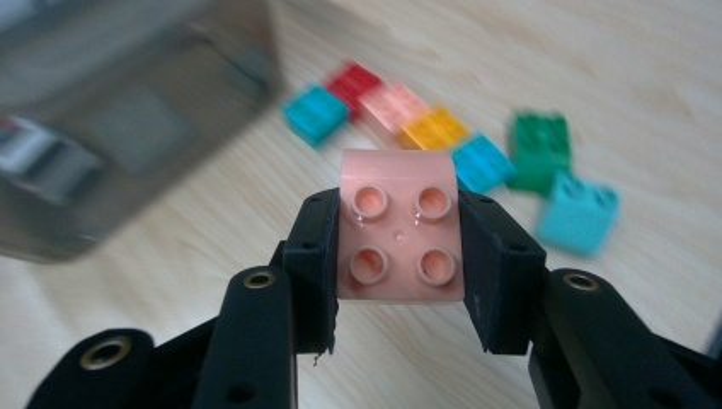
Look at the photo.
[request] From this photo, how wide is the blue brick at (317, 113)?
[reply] I'd put it at 3.5 centimetres.
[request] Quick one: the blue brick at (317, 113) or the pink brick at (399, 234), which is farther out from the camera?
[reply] Probably the blue brick.
